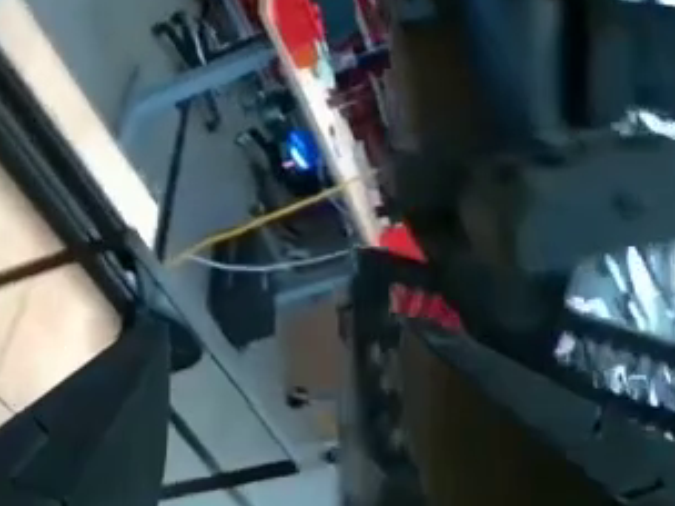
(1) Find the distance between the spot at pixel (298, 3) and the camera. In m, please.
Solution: Roughly 2.211 m.
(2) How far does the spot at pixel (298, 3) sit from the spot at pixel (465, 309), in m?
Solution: About 2.123 m, straight-line.
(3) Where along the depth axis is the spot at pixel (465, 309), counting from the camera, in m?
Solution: 0.249 m or so.
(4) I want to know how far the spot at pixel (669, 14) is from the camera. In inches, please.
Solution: Its depth is about 9.3 in.
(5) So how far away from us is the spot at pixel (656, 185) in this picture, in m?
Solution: 0.176 m or so.
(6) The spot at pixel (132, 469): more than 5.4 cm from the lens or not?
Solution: Yes.
